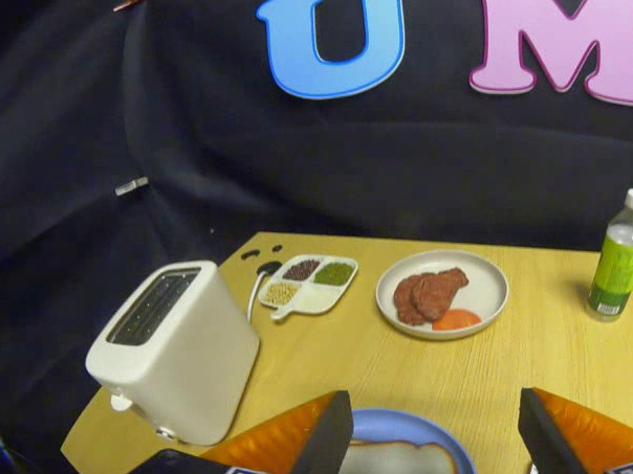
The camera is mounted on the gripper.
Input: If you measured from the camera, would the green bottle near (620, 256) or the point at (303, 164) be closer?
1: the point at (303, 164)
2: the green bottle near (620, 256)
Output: 2: the green bottle near (620, 256)
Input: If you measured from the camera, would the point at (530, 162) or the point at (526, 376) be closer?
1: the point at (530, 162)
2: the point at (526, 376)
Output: 2: the point at (526, 376)
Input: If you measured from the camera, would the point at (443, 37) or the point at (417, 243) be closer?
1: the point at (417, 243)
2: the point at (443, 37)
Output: 2: the point at (443, 37)
